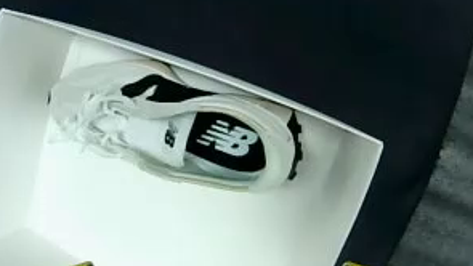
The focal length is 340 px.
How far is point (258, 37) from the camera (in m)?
0.37
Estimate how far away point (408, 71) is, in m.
0.34
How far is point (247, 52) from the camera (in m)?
0.37
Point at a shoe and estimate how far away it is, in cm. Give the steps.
Position in the image: (129, 109)
Opposite edges: (159, 175), (188, 87)
Size in pixels = sqrt((188 - 159)^2 + (175 - 87)^2) = 93 px
Actual size ≈ 8.8 cm
Distance = focal length * actual size / size in pixels = 340 * 8.8 / 93 = 32.2 cm
